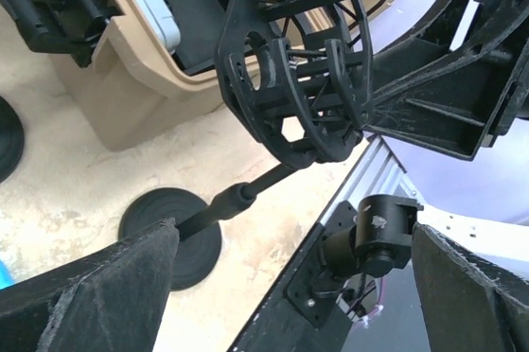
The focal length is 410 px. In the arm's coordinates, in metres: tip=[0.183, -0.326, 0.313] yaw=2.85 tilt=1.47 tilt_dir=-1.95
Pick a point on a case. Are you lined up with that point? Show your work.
Case: at (149, 98)
Going straight down, the gripper lands at: (75, 347)
Error right in the picture ≈ -0.026 m, after correcting for the viewing angle (in raw pixels, the point is right of the landing spot)
Error up in the picture ≈ 0.172 m
Picture right, in the arm's axes = (cos(yaw), sin(yaw)) = (cos(2.85), sin(2.85)) = (-0.958, 0.287)
Picture up, in the arm's axes = (-sin(yaw), cos(yaw)) = (-0.287, -0.958)
Move = error right * picture right + error up * picture up = -0.026 * (-0.958, 0.287) + 0.172 * (-0.287, -0.958) = (-0.024, -0.172) m
Goal = tip + move = (0.183, -0.326) + (-0.024, -0.172) = (0.159, -0.498) m
Length of the move = sqrt((-0.024)^2 + (-0.172)^2) = 0.174 m
Lined up (within 0.02 m)? 0.174 >= 0.02, so no
